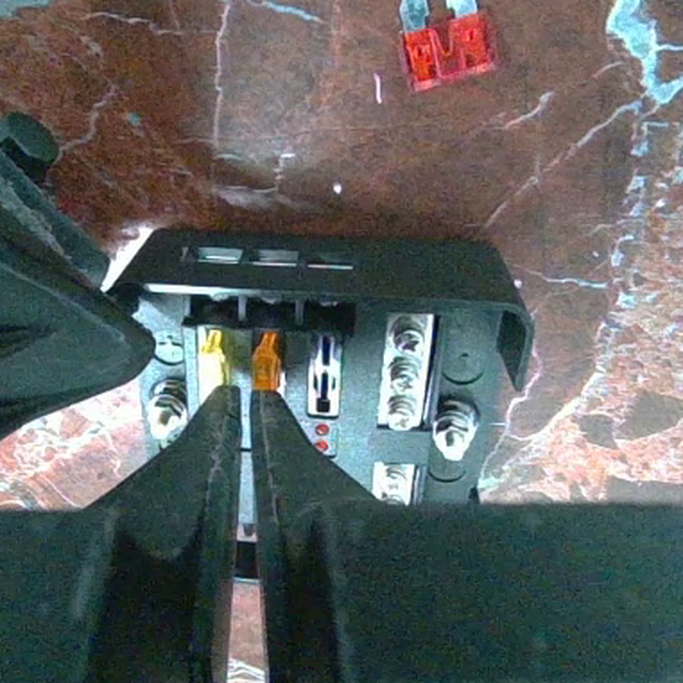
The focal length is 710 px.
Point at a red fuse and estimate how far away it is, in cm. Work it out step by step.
Pixel: (450, 49)
Opposite edges: (403, 45), (486, 21)
Size in the image = sqrt((486 - 403)^2 + (45 - 21)^2) = 86 px
Actual size: about 1.7 cm
Depth = focal length * actual size / size in the image = 710 * 1.7 / 86 = 14.0 cm
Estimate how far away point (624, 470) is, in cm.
18.7
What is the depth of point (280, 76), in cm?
15.2
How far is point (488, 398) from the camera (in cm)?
16.8
